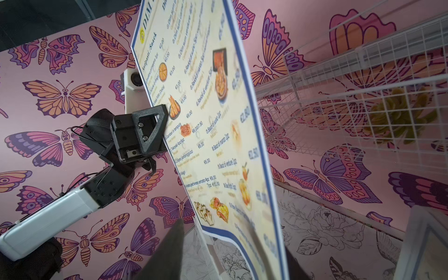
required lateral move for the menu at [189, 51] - Left.
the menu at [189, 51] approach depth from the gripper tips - 8.3 centimeters.
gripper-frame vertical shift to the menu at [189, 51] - 8.9 centimeters up.
